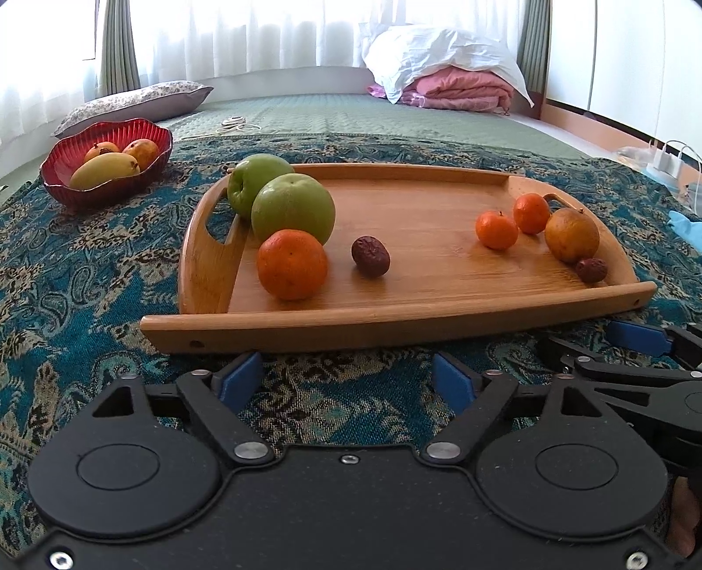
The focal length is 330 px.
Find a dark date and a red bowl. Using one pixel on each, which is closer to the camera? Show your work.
Dark date: at (371, 255), depth ≈ 20.8 cm
Red bowl: at (105, 184), depth ≈ 30.9 cm
Depths: 20.8 < 30.9
Closer: dark date
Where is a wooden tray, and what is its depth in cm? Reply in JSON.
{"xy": [395, 325], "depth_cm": 16.2}
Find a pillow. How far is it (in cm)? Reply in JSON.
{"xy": [136, 103], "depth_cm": 91.8}
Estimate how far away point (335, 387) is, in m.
0.15
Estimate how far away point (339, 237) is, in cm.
25.6
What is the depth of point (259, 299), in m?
0.20
